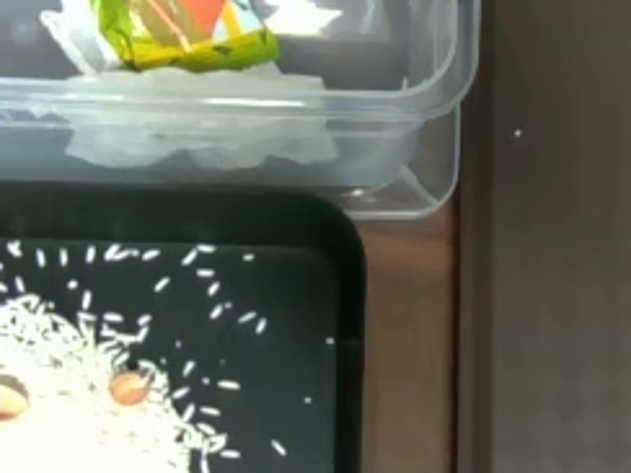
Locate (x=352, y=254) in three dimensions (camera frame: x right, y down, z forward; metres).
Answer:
(0.015, 0.007, 0.310)

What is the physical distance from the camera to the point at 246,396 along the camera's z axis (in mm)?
315

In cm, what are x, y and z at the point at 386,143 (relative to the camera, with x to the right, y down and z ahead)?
(2.2, -2.8, 25.7)

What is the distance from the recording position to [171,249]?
1.084ft

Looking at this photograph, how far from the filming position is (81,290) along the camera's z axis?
328 millimetres

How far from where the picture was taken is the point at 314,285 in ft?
1.07

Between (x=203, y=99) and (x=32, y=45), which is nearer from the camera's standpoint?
(x=203, y=99)

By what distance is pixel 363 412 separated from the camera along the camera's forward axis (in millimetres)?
311

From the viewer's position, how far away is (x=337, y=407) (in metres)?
0.31

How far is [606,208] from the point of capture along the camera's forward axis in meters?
0.33

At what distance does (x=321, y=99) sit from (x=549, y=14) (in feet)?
0.48

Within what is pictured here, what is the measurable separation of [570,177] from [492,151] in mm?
33

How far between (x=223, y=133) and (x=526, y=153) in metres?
0.13

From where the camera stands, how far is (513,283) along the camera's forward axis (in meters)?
0.32

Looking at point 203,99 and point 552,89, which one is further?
point 552,89

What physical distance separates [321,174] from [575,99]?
11.9cm

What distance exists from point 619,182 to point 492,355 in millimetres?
89

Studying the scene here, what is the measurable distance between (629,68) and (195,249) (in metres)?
0.19

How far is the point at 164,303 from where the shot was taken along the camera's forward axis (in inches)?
12.81

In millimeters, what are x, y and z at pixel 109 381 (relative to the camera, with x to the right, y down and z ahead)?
(-72, 53, 318)
